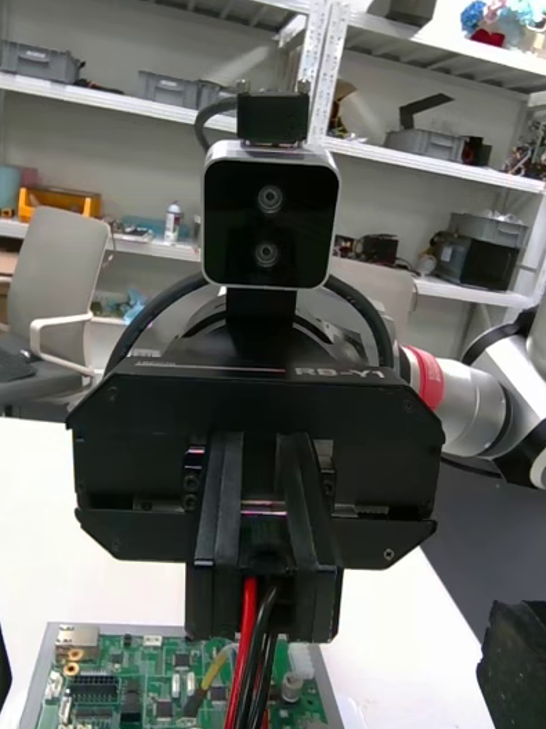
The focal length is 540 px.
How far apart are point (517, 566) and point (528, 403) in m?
1.85

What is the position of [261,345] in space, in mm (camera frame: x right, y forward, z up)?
(-4, 193, 7)

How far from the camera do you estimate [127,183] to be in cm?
254.6

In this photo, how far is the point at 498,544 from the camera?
2.04m

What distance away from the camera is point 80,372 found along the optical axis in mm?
1765

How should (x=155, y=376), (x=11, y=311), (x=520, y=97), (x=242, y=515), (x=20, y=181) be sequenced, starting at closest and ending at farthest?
(x=242, y=515) < (x=155, y=376) < (x=11, y=311) < (x=20, y=181) < (x=520, y=97)

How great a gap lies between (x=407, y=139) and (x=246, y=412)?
2.68 metres

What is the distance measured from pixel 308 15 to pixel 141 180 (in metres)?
1.00

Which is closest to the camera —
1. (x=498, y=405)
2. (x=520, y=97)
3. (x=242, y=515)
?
(x=242, y=515)

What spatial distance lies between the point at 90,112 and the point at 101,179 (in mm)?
284

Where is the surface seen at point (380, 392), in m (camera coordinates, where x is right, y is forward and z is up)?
(0.032, 0.161, -0.008)

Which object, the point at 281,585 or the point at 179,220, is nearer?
the point at 281,585

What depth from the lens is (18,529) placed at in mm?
653

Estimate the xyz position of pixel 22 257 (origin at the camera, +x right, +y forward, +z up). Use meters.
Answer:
(-0.865, 1.853, 0.368)

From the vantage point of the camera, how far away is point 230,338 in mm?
201

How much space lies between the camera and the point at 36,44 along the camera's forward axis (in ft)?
7.62

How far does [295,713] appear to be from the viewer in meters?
0.32

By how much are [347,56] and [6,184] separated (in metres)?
1.66

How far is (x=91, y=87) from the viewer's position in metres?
2.12

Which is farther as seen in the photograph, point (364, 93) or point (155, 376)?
point (364, 93)

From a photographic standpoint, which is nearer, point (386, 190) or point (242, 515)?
point (242, 515)

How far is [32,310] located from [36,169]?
98.8cm

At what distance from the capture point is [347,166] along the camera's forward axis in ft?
9.12
